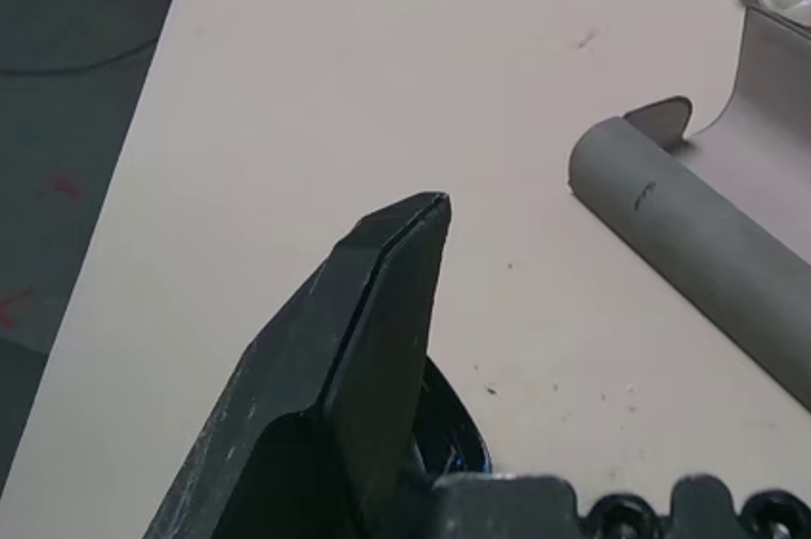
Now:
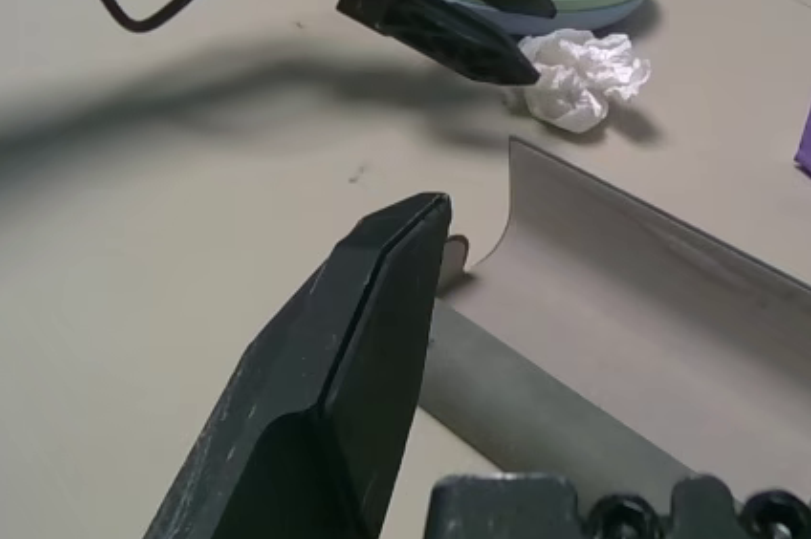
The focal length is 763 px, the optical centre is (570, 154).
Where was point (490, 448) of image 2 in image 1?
[699, 293]
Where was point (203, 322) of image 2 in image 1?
[443, 144]
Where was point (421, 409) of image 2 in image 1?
[635, 249]
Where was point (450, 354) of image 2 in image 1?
[671, 201]
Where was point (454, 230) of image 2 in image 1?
[675, 99]
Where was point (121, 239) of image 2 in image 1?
[376, 68]
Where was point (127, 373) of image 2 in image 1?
[379, 176]
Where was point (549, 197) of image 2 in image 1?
[780, 71]
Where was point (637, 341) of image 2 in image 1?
out of view
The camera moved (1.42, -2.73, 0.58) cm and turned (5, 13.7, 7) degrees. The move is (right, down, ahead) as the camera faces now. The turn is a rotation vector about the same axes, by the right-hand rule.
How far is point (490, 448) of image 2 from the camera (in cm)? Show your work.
In image 1: (699, 293)
Lens distortion: small
Corrected for the turn = (699, 293) rotated by (-5, -13.7, -7) degrees = (536, 355)
Shift in y = 355 - 448 = -93 px
Pixels from centre = 355 - 154 = 201 px
Depth = (focal length * move down - pixels from centre * move ahead) / shift = (763 * (-2.73) - 201 * 0.58) / (-93) = (-2082.99 - 116.58) / (-93) = -2199.57 / (-93) = 23.7 cm
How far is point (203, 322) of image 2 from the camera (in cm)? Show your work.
In image 1: (443, 144)
Lens distortion: small
Corrected for the turn = (443, 144) rotated by (-5, -13.7, -7) degrees = (247, 241)
Shift in y = 241 - 322 = -81 px
Pixels from centre = 241 - 154 = 87 px
Depth = (focal length * move down - pixels from centre * move ahead) / shift = (763 * (-2.73) - 87 * 0.58) / (-81) = (-2082.99 - 50.46) / (-81) = -2133.45 / (-81) = 26.3 cm
